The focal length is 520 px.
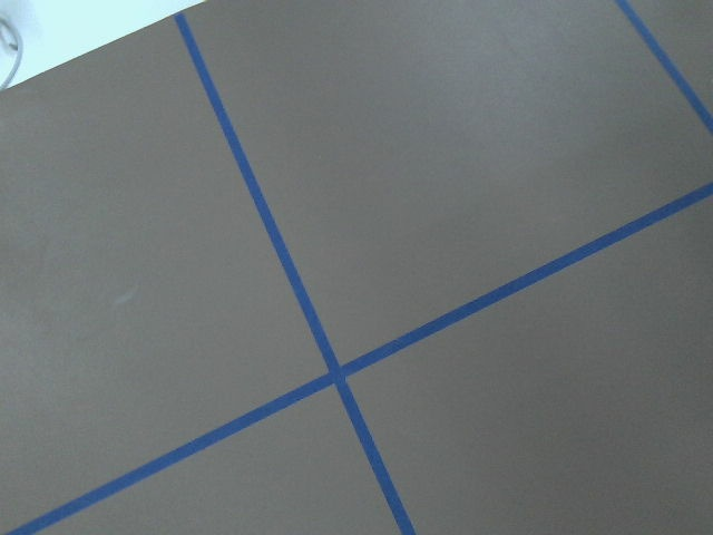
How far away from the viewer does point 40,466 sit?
38.6cm

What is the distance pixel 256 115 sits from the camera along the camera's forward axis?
485 mm

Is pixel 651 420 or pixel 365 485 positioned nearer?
pixel 365 485

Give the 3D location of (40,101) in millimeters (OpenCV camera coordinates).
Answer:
(-293, -155, 477)

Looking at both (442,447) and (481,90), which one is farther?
(481,90)

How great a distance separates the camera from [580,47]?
0.529 meters

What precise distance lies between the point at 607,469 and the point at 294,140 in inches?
15.12

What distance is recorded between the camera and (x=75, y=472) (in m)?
0.386

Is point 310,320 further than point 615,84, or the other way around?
point 615,84

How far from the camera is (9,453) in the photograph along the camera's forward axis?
387 millimetres

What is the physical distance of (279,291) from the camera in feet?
1.432

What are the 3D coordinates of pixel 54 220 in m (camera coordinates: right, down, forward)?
(-0.260, -0.043, 0.443)

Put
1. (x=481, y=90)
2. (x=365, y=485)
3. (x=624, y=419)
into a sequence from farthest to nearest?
(x=481, y=90) → (x=624, y=419) → (x=365, y=485)

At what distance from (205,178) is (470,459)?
0.327 m

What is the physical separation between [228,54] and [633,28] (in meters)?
0.419

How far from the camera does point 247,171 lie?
46.7 cm

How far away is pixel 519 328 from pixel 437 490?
0.148 metres

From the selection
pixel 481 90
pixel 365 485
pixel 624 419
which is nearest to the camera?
pixel 365 485

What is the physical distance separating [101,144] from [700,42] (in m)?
0.609

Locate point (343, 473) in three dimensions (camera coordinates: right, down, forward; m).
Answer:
(-0.010, 0.156, 0.397)

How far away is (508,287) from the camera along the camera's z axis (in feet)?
1.470

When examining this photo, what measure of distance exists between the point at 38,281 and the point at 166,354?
12.6 cm

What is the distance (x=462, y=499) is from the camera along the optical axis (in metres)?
0.396
